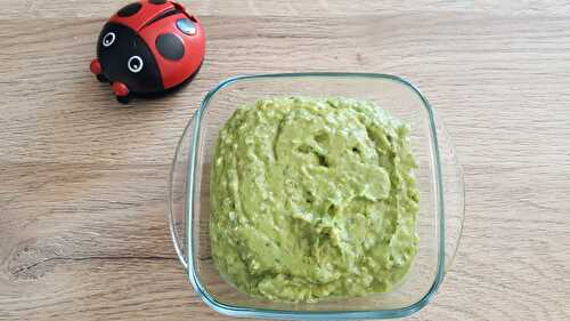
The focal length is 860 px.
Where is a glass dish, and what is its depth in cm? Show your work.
Position in the image: (319, 85)
Edges: (169, 190), (463, 199)
Size in the image = sqrt((463 - 169)**2 + (199 - 190)**2) = 294 px
Actual size ~ 18.8 cm
Depth = focal length * actual size / size in the image = 860 * 18.8 / 294 = 55.0 cm
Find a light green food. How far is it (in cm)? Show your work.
Position in the image: (312, 199)
Edges: (212, 199), (417, 199)
Size in the image = 417 - 212 = 205 px
Actual size ~ 12.1 cm
Depth = focal length * actual size / size in the image = 860 * 12.1 / 205 = 50.8 cm
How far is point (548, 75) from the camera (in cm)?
63.8
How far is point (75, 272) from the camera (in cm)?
57.8
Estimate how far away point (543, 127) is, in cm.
62.1
